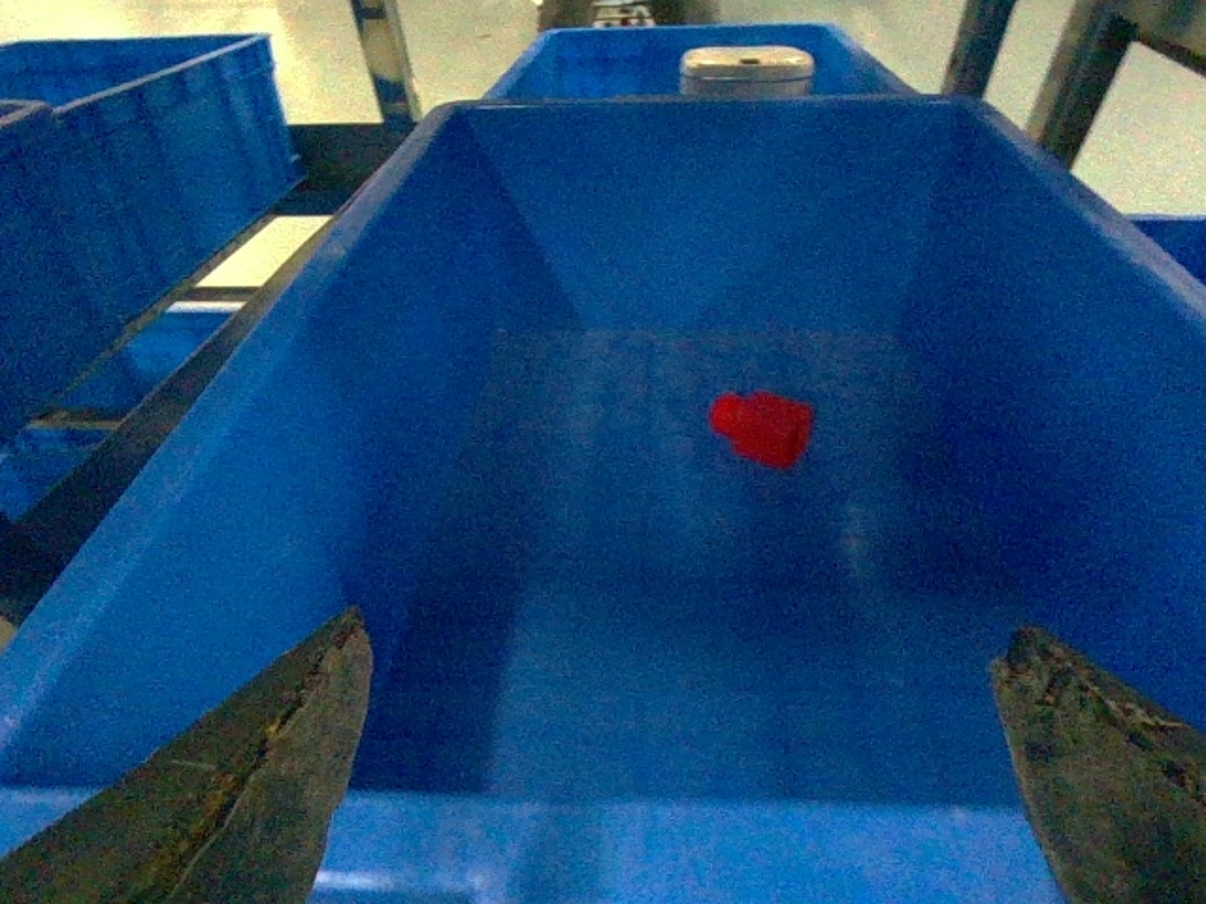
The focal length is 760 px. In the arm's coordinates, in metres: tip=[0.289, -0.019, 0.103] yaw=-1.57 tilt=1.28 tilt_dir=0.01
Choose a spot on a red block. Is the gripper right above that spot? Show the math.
Red block: at (762, 428)
Where the gripper would land: (677, 786)
Gap right in the image ≈ 0.066 m
Gap up in the image ≈ 0.277 m
Image right, in the arm's axes = (cos(yaw), sin(yaw)) = (cos(-1.57), sin(-1.57)) = (0.001, -1.000)
Image up, in the arm's axes = (-sin(yaw), cos(yaw)) = (1.000, 0.001)
Move = gap right × image right + gap up × image up = 0.066 × (0.001, -1.000) + 0.277 × (1.000, 0.001) = (0.277, -0.066) m
Target = tip + move = (0.289, -0.019) + (0.277, -0.066) = (0.566, -0.085) m
Length of the move = √(0.277² + (-0.066)²) = 0.285 m
Lined up (within 0.02 m)? 0.285 ≥ 0.02, so no
